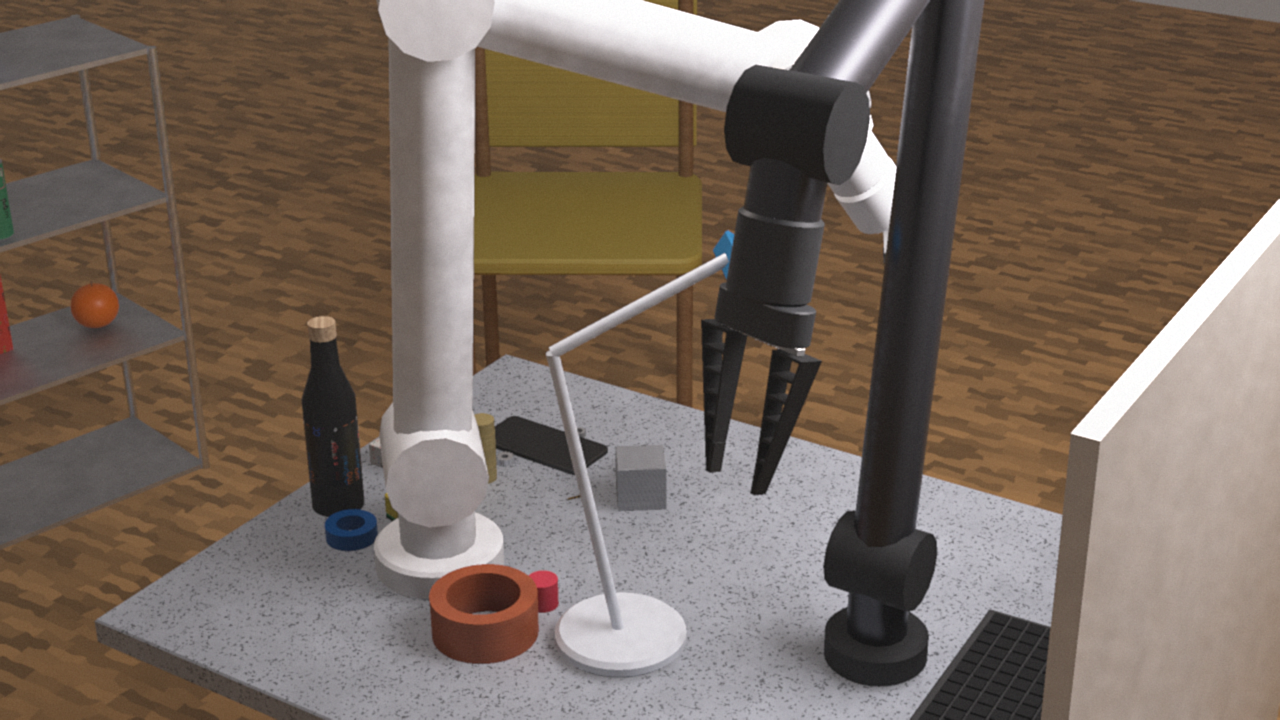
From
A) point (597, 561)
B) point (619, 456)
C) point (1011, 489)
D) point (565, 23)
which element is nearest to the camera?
point (565, 23)

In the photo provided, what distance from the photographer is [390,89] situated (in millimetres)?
1824

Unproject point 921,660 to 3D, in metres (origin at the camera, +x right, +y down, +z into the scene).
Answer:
(0.277, 0.295, 1.879)

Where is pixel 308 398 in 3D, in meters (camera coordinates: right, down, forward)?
(-0.366, 0.042, 2.109)

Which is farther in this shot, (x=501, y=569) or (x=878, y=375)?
(x=501, y=569)

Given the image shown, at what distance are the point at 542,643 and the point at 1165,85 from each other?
398.6cm

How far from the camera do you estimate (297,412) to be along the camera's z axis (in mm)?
3730

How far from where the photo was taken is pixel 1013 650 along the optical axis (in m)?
1.90

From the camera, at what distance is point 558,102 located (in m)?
3.53

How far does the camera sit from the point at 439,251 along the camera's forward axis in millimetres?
1866

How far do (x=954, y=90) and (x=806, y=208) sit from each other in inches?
11.69

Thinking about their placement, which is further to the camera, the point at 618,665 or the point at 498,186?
the point at 498,186

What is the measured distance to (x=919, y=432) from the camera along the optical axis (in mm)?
1792

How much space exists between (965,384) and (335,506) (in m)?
1.93

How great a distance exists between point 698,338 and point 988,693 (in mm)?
2210

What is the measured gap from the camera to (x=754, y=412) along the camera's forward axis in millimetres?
3712

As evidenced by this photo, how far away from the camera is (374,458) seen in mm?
2265
